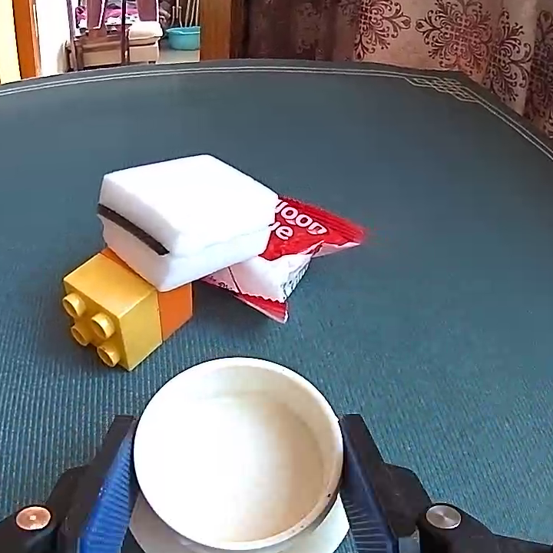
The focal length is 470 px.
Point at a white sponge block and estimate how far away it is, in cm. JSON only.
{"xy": [198, 202], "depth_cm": 16.1}
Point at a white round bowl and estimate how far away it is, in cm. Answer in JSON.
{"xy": [236, 448], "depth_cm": 11.1}
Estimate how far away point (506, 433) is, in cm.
16.3
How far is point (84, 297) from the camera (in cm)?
16.4
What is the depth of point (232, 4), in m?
0.513
